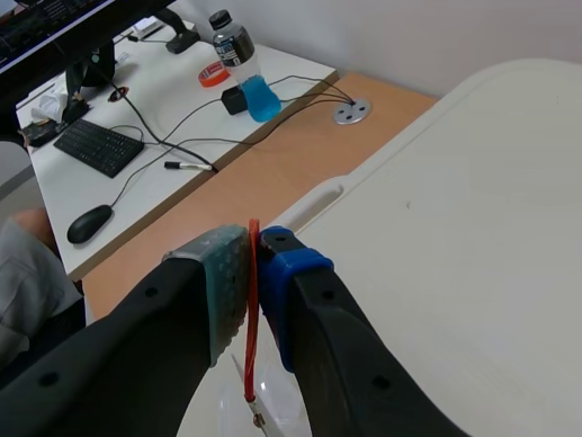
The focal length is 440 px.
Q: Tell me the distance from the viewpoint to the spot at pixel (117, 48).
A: 1675 mm.
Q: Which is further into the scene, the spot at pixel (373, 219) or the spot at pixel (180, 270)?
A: The spot at pixel (373, 219).
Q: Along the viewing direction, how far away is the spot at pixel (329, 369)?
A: 72 mm.
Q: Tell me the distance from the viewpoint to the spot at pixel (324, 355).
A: 76 mm.
